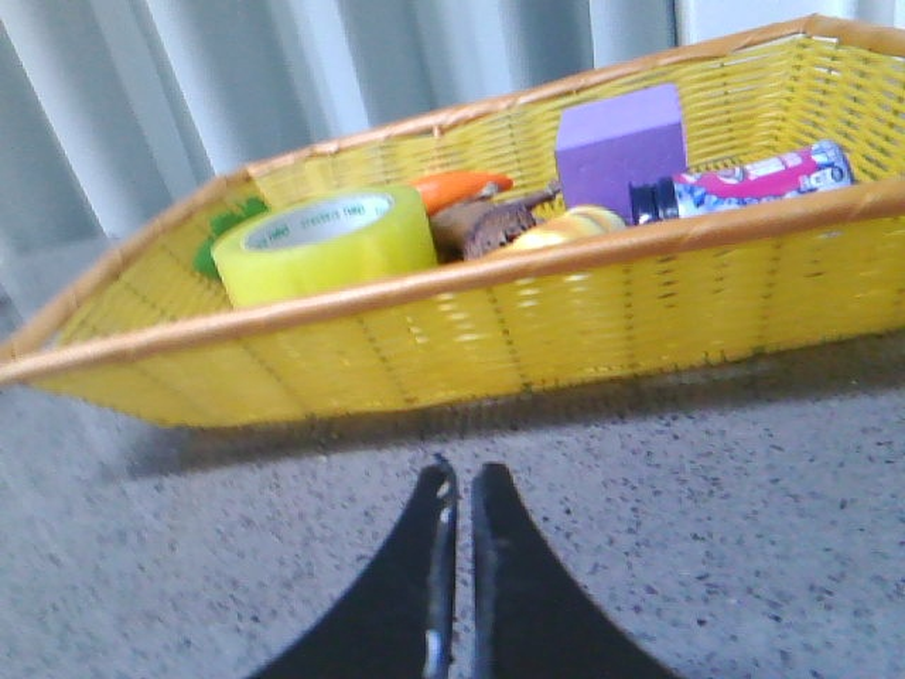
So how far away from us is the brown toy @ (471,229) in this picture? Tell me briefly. Estimated at 36.5 centimetres.
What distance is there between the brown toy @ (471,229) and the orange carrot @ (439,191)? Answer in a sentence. It's about 7.2 centimetres.
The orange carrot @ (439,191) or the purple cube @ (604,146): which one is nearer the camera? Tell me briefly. Should be the purple cube.
